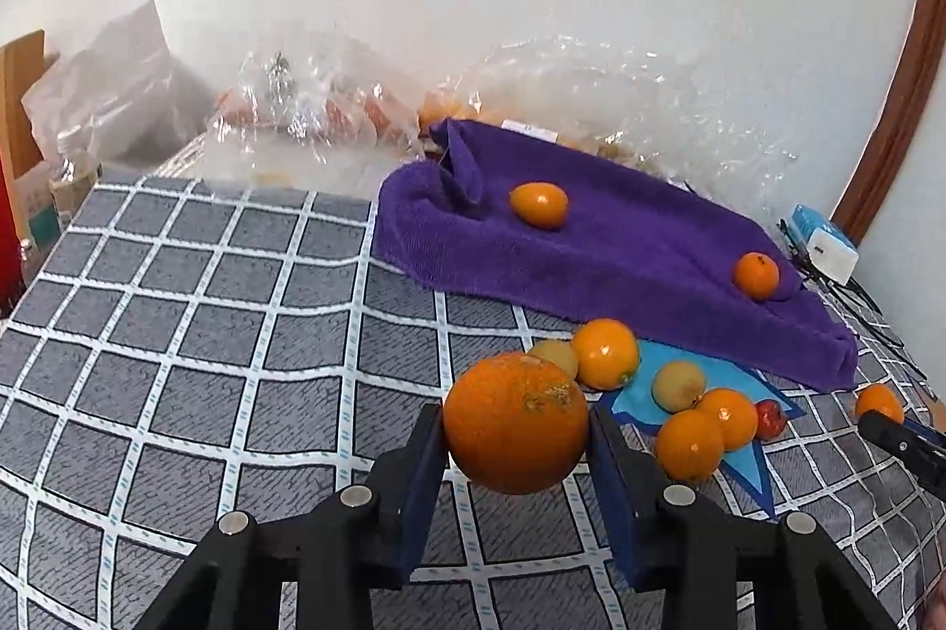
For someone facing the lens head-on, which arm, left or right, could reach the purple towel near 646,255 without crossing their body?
Left

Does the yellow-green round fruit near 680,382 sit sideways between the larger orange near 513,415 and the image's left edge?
No

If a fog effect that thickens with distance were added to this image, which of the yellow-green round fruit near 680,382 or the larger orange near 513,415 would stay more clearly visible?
The larger orange

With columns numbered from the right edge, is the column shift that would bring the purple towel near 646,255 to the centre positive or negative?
Positive

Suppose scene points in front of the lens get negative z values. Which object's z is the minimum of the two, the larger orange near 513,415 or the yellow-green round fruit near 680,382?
The yellow-green round fruit

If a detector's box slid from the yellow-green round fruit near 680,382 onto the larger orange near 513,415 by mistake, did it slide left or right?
Left

